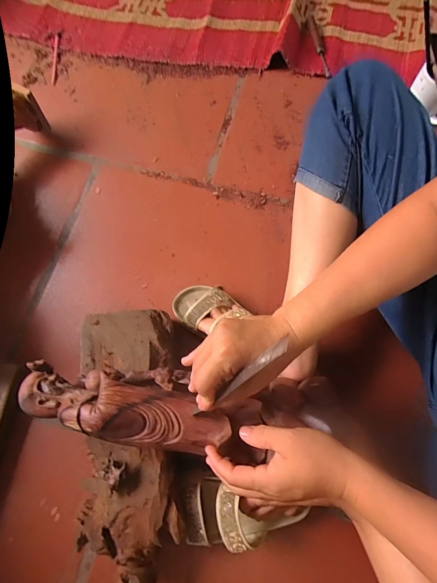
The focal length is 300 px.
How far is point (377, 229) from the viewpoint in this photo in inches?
11.97

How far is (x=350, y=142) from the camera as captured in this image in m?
0.373

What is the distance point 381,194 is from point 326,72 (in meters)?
0.481

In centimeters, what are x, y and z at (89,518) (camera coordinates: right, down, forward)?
(-17.3, 30.5, 39.7)

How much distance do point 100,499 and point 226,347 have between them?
0.314 meters

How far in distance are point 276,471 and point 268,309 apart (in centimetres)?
31.0

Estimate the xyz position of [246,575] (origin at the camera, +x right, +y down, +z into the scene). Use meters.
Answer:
(0.043, 0.439, 0.457)

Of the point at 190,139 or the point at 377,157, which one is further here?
the point at 190,139

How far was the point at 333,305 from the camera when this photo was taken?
0.973 feet

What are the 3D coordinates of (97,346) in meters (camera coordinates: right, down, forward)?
(-0.182, 0.083, 0.446)

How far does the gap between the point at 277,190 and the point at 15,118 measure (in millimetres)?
553

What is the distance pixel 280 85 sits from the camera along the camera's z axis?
697 millimetres

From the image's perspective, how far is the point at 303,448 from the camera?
0.278 m

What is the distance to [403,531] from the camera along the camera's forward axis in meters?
0.242

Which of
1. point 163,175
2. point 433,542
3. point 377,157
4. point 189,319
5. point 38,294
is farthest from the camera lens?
point 163,175

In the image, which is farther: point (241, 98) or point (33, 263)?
point (241, 98)

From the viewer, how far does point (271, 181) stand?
0.623m

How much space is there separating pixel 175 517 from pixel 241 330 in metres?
0.298

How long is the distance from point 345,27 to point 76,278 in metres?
0.875

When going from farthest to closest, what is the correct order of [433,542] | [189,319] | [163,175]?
[163,175] > [189,319] > [433,542]

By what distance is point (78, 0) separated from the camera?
0.761 metres

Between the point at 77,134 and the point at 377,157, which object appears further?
the point at 77,134

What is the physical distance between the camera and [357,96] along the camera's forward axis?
1.212ft
